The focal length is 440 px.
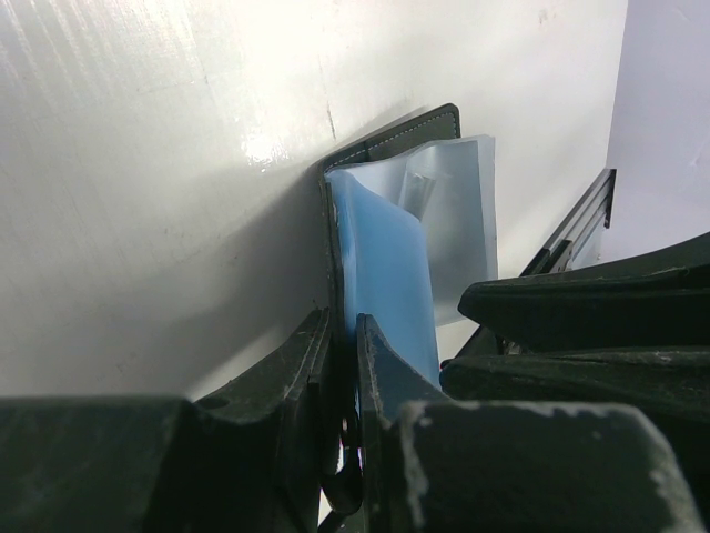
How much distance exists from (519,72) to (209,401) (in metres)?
0.31

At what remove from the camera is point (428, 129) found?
7.90 inches

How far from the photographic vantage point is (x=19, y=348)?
104mm

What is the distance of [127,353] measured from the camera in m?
0.12

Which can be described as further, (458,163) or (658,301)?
(458,163)

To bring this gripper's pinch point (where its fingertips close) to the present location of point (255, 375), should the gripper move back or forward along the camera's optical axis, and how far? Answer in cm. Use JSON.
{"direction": "back", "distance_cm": 6.1}

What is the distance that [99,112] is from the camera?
10.6cm

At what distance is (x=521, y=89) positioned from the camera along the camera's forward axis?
0.31 meters

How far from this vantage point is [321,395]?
96 mm

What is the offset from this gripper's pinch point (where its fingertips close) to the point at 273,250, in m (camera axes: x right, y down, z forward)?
(-0.027, -0.024, 0.011)

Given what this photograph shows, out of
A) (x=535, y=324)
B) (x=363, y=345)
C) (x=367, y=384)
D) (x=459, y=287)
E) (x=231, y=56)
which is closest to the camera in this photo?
(x=367, y=384)

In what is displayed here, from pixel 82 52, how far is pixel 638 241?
741mm

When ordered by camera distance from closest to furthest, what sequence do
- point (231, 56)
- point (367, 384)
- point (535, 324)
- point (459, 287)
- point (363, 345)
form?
point (367, 384) → point (363, 345) → point (231, 56) → point (535, 324) → point (459, 287)

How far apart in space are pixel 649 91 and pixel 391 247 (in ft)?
1.90

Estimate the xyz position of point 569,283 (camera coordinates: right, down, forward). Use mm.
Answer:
(78, 5, 160)

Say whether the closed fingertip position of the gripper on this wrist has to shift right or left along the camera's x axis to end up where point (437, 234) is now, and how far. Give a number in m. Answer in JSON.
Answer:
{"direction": "right", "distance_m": 0.039}

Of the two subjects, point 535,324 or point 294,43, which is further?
point 535,324

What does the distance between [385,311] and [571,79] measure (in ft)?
1.17

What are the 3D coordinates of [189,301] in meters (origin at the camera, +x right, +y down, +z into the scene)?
(-0.054, 0.010, 0.138)

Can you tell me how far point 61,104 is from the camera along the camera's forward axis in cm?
10.0

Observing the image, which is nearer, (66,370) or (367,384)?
(367,384)

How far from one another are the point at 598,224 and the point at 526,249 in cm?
31.1

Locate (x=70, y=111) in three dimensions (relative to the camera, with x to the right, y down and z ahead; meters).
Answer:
(-0.068, -0.038, 0.101)

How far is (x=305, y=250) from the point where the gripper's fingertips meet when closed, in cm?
3.8

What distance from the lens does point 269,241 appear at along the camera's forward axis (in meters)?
0.16

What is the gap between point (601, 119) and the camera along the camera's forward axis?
51.3 centimetres
